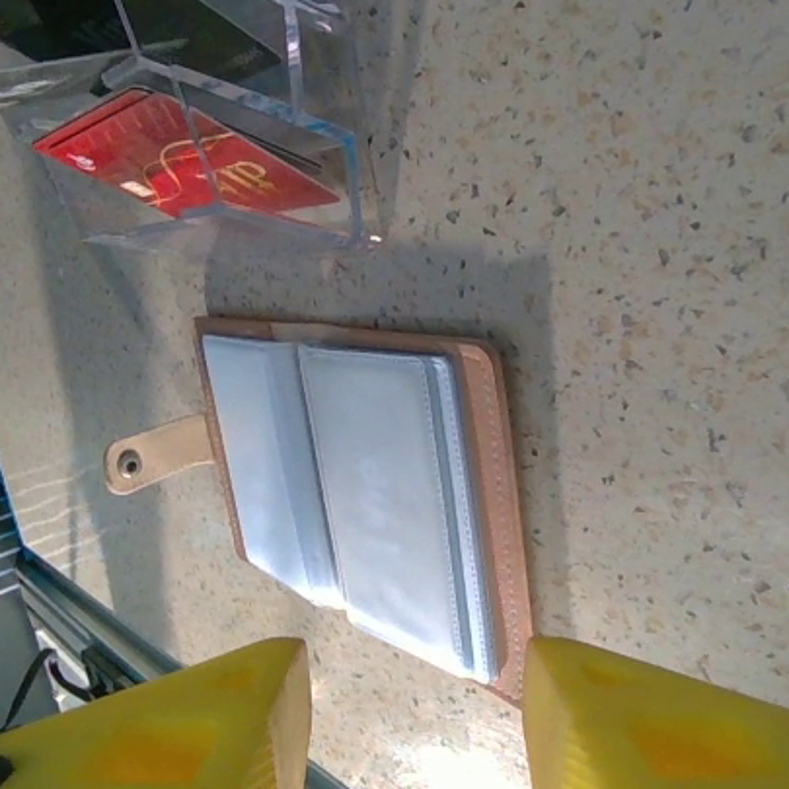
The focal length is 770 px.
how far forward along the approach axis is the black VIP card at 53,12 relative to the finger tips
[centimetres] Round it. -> About 15 centimetres
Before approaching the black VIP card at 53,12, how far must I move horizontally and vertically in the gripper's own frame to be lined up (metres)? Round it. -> Left by 0.09 metres; up by 0.07 metres
